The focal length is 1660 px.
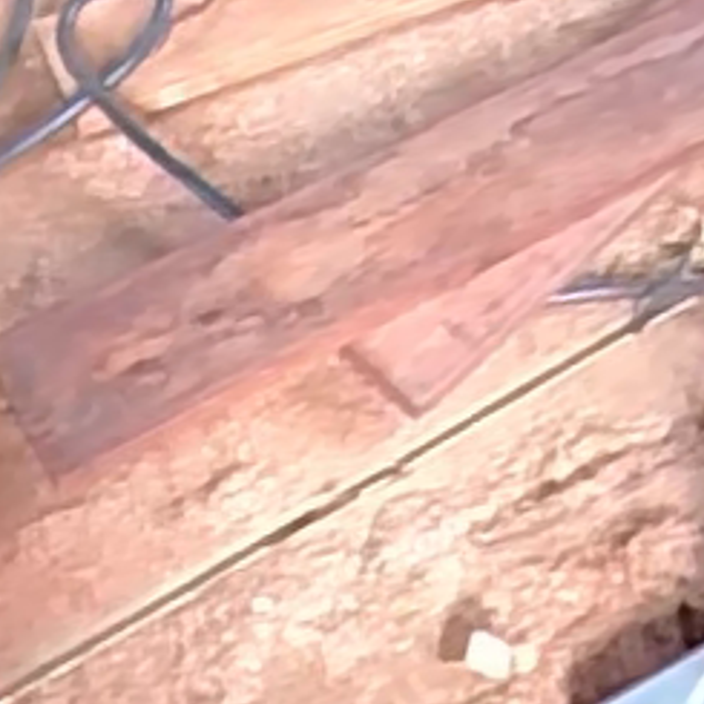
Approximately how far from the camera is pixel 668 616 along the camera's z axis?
21.75 inches

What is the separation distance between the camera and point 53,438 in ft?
1.844

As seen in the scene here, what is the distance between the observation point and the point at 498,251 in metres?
0.608

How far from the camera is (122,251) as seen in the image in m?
0.654

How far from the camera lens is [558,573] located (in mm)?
564

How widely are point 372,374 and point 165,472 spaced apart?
0.263 feet

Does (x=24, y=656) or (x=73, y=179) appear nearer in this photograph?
(x=24, y=656)

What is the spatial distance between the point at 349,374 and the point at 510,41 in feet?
0.616

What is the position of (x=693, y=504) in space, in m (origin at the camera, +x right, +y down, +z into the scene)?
(0.117, 0.052, 0.575)

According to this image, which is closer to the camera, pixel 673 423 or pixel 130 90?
pixel 673 423

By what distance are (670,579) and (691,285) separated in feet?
0.403

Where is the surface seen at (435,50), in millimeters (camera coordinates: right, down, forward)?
(35, -129, 702)

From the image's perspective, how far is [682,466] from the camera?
0.583 metres

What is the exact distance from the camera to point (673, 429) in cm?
59.1

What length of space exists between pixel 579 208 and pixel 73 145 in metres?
0.210

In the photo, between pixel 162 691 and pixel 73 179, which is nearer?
pixel 162 691

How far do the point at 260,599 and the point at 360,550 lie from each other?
3.7cm

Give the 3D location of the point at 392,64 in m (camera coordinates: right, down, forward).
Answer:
(0.017, -0.122, 0.698)

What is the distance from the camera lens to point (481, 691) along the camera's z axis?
0.544 metres

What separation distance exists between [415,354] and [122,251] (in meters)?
0.136

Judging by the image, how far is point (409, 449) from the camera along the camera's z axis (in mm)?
603
